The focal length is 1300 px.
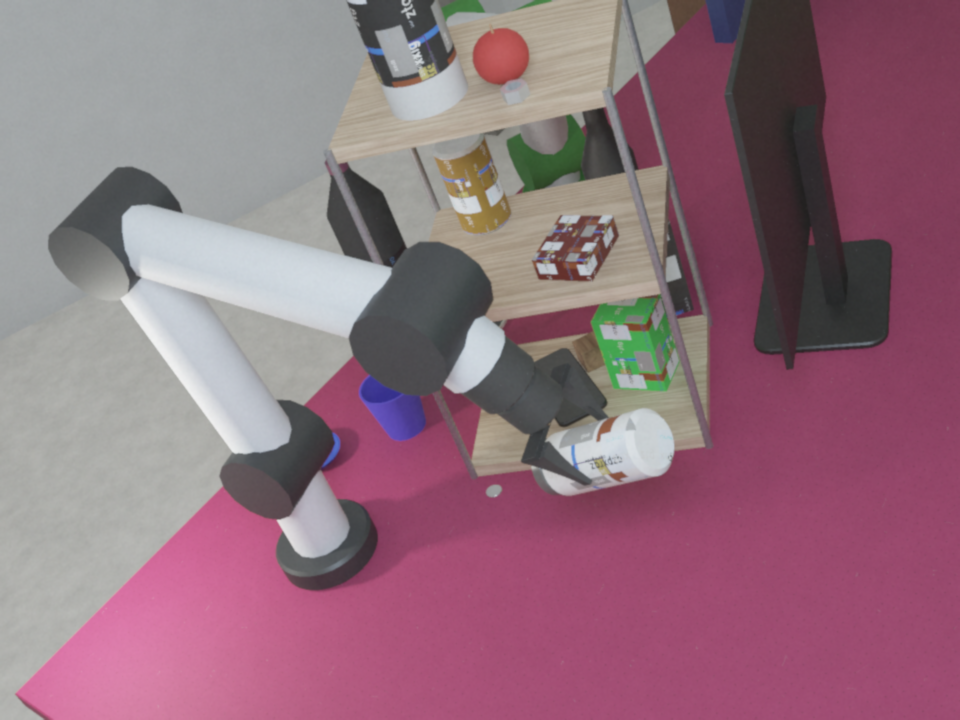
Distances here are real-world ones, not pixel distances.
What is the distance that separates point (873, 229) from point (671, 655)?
29.38 inches

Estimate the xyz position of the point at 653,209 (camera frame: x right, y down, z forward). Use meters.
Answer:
(0.207, -0.180, 1.550)

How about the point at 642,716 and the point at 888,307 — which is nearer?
the point at 642,716

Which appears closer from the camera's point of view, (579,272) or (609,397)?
(579,272)

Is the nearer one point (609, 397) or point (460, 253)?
point (460, 253)

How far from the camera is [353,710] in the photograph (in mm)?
1459

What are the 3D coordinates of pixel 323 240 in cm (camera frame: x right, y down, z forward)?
(-47.4, -36.2, 393.5)

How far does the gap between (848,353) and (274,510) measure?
2.431 ft

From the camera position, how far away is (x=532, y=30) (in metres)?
1.452

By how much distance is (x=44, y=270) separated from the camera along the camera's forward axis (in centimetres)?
404.4

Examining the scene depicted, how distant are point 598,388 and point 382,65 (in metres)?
0.560

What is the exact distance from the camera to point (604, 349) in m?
1.660

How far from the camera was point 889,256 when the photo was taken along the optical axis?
5.727 ft

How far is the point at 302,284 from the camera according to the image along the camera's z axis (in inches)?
48.09

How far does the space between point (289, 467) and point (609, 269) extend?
43.5cm

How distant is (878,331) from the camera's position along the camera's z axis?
5.387 ft

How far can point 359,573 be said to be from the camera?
5.317 feet
